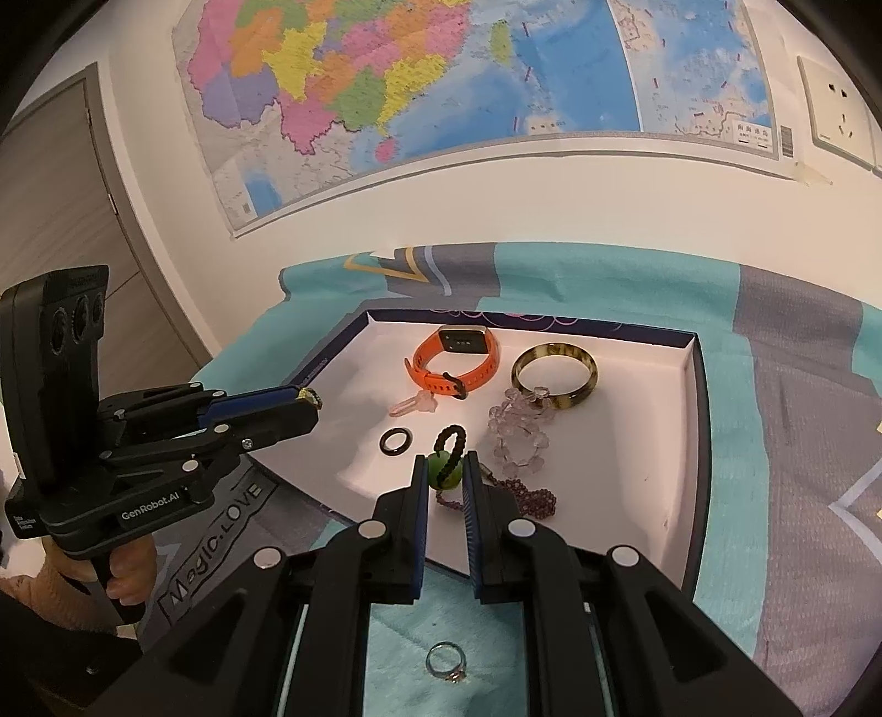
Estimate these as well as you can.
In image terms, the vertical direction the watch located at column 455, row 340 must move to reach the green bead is down.
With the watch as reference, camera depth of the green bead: closer.
